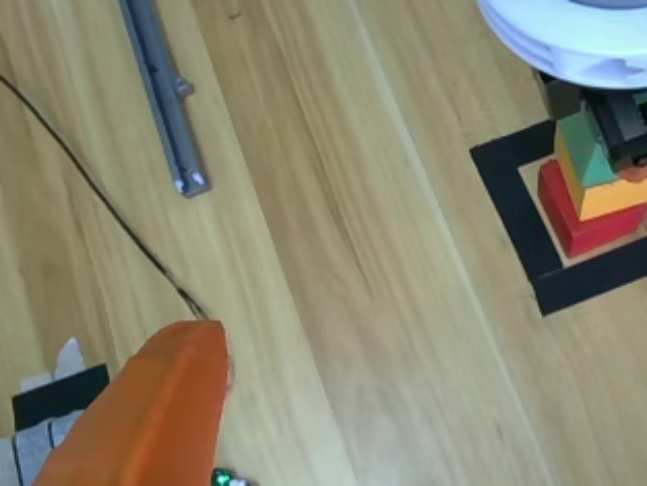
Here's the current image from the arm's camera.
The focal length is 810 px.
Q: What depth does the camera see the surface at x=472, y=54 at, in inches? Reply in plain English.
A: The distance from the camera to the surface at x=472, y=54 is 18.2 in.
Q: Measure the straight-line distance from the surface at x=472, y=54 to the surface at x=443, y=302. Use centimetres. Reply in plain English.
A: The estimated distance from the surface at x=443, y=302 to the surface at x=472, y=54 is 14.5 cm.
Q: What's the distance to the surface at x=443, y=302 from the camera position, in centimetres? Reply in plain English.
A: The surface at x=443, y=302 is at a depth of 42.1 cm.
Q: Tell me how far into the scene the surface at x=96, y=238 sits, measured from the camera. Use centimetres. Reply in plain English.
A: The surface at x=96, y=238 appears at a camera distance of 48.0 cm.
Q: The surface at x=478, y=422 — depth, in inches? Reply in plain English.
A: Along the camera's viewing axis, the surface at x=478, y=422 is 15.7 in out.
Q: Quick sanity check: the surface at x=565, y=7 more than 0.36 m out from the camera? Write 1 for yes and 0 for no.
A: 0
